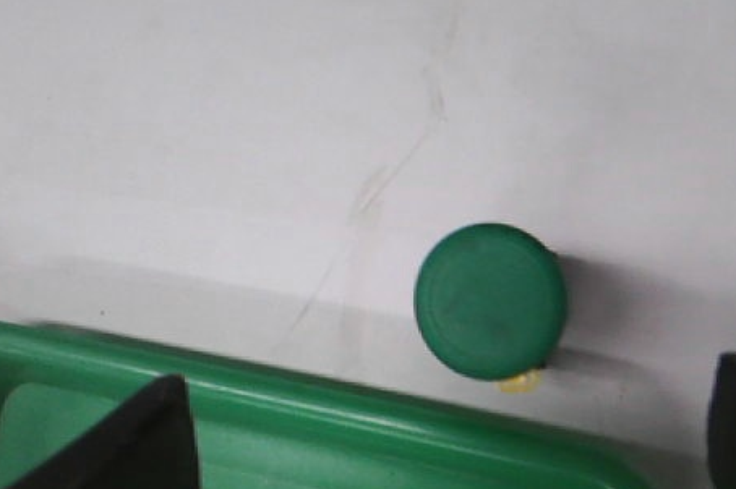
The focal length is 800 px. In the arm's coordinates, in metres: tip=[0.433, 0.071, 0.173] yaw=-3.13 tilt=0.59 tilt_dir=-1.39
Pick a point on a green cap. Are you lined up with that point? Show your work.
Green cap: at (493, 300)
Where the gripper would land: (515, 403)
Error right in the image ≈ -0.001 m
Error up in the image ≈ 0.026 m
Image right, in the arm's axes = (cos(yaw), sin(yaw)) = (cos(-3.13), sin(-3.13)) = (-1.000, -0.012)
Image up, in the arm's axes = (-sin(yaw), cos(yaw)) = (0.012, -1.000)
Move = error right × image right + error up × image up = -0.001 × (-1.000, -0.012) + 0.026 × (0.012, -1.000) = (0.001, -0.026) m
Target = tip + move = (0.433, 0.071) + (0.001, -0.026) = (0.434, 0.045) m
Distance to move = √(0.001² + (-0.026)²) = 0.026 m
Lined up (within 0.02 m)? 0.026 ≥ 0.02, so no
